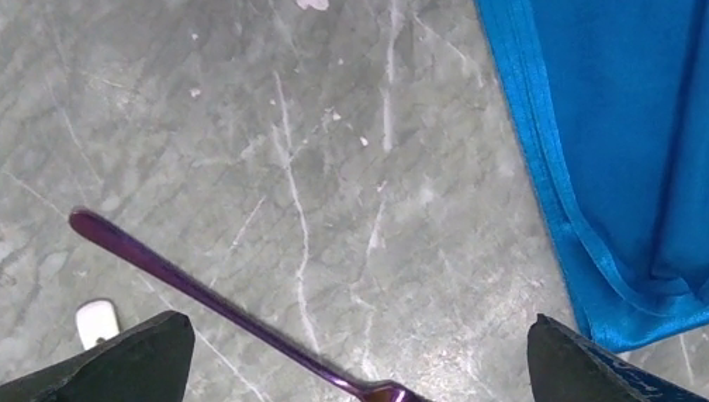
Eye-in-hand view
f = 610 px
Looking through the camera, point (597, 288) is about 10.3 inches away.
From the lens, point (109, 61) is about 10.5 inches away.
From the viewpoint of this photo, point (54, 238) is 10.9 inches away.
The estimated distance from point (597, 288) to point (325, 194) is 5.0 inches.
Point (335, 31) lies at a distance from point (54, 238) of about 6.1 inches.
The distance from the camera to point (131, 52) is 10.4 inches.
The vector from point (109, 61) to point (131, 52) has a length of 0.4 inches.
